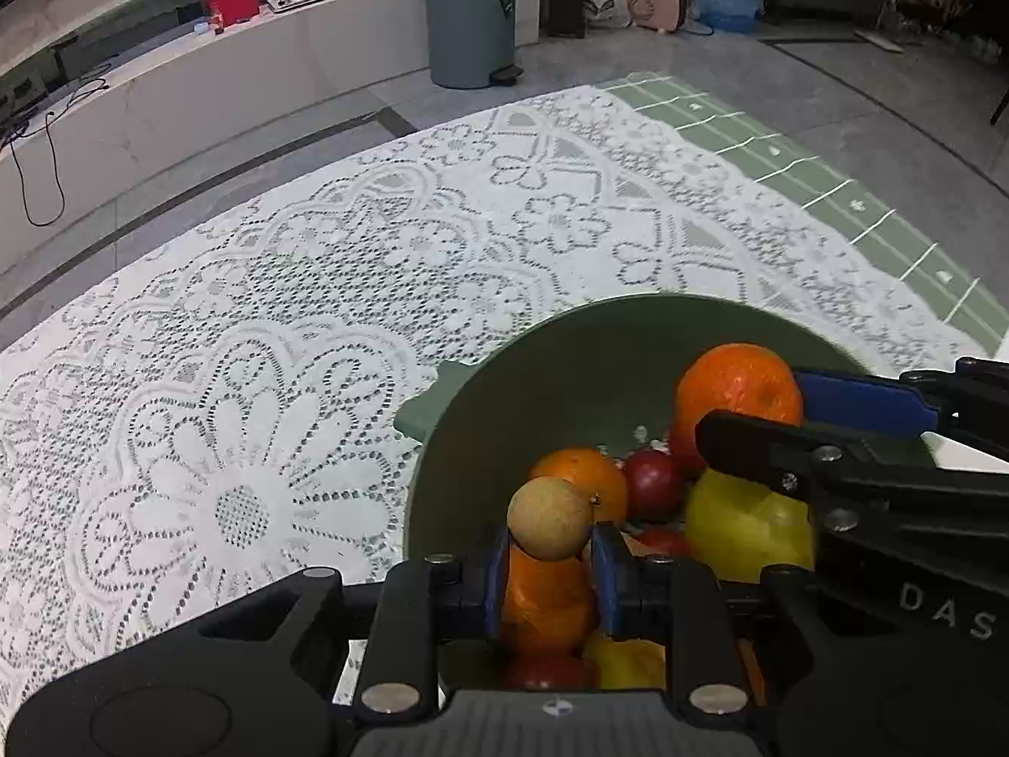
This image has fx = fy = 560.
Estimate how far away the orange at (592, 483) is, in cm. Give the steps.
Real size ≈ 3.9 cm
Endpoints: (549, 454), (627, 506)
Apparent size = √((627 − 549)² + (506 − 454)²) = 94 px
Distance = focal length × real size ÷ apparent size = 560 × 3.9 ÷ 94 = 23.2 cm
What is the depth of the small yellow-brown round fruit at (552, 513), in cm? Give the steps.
Real size ≈ 2.3 cm
Endpoints: (525, 551), (574, 486)
Apparent size = √((574 − 525)² + (551 − 486)²) = 81 px
Distance = focal length × real size ÷ apparent size = 560 × 2.3 ÷ 81 = 15.9 cm
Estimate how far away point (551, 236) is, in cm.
36.5
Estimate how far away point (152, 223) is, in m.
1.030
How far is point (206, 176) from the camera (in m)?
1.130
